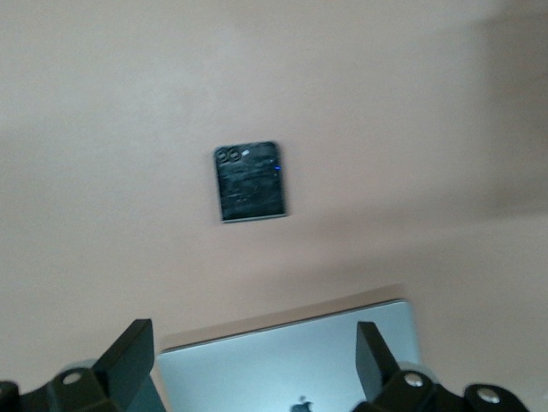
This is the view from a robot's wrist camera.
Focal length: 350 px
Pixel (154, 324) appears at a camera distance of 41.1 centimeters.
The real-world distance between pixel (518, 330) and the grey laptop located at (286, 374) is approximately 28.3 centimeters.
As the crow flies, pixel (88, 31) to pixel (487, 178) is 46.7 centimeters.
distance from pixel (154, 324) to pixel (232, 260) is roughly 12.2 centimeters
